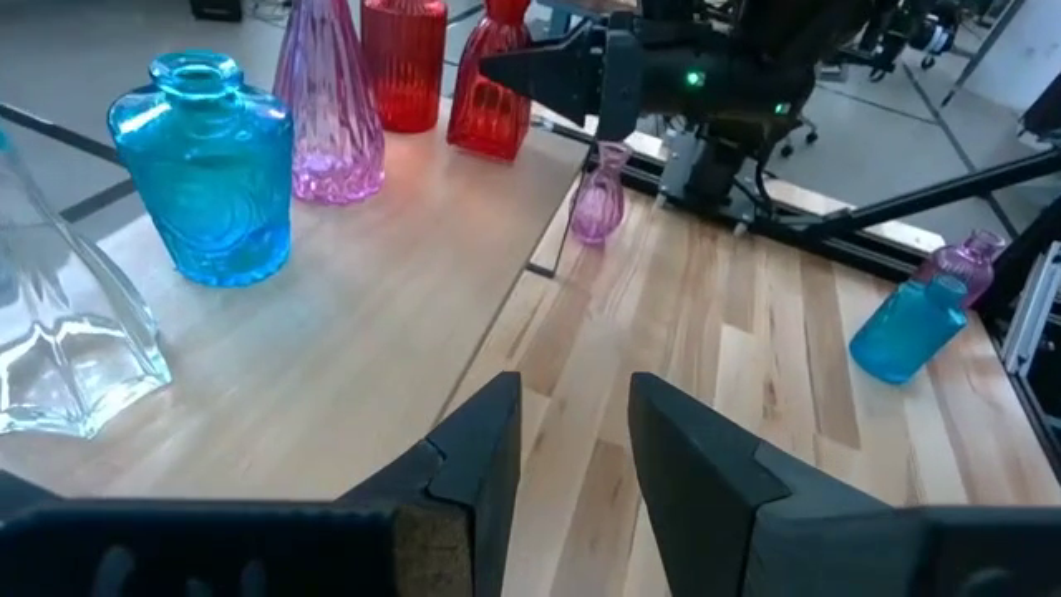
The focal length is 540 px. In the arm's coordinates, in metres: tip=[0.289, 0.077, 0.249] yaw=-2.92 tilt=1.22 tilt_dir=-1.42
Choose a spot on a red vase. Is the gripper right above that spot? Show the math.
Red vase: pixel (406, 82)
Where the gripper would land: below the image
Offset right in the image: about -0.091 m
Offset up in the image: about 0.322 m
Image right, in the arm's axes = (cos(yaw), sin(yaw)) = (cos(-2.92), sin(-2.92)) = (-0.976, -0.220)
Image up, in the arm's axes = (-sin(yaw), cos(yaw)) = (0.220, -0.976)
Move = offset right * image right + offset up * image up = -0.091 * (-0.976, -0.220) + 0.322 * (0.220, -0.976) = (0.160, -0.294) m
New position = tip + move = (0.289, 0.077) + (0.160, -0.294) = (0.449, -0.217) m
Distance to move = sqrt(0.160^2 + (-0.294)^2) = 0.335 m
Lined up (within 0.02 m)? 0.335 >= 0.02, so no
